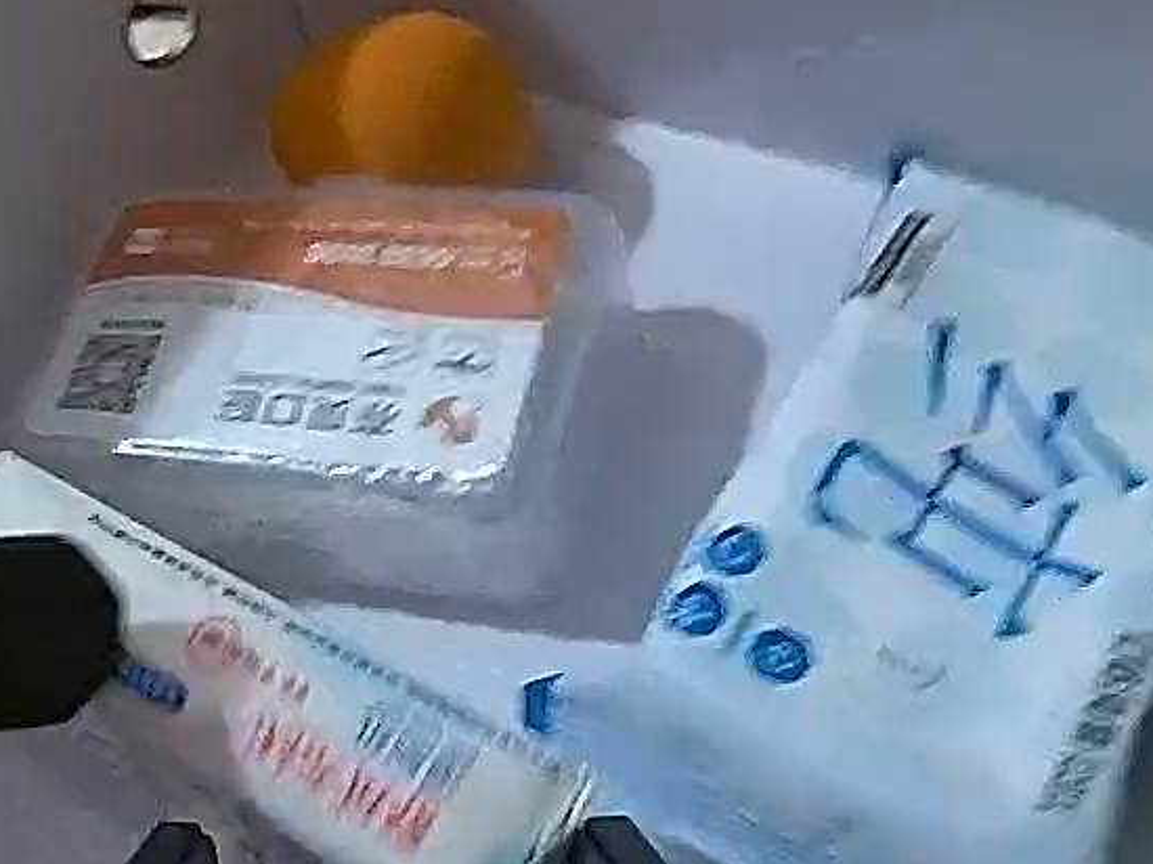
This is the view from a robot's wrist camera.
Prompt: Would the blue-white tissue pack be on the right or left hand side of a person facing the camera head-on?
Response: left

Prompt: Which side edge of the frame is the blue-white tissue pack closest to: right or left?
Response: right

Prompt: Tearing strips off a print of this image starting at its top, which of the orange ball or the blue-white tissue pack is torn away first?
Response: the orange ball

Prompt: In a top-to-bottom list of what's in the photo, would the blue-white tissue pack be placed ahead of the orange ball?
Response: no

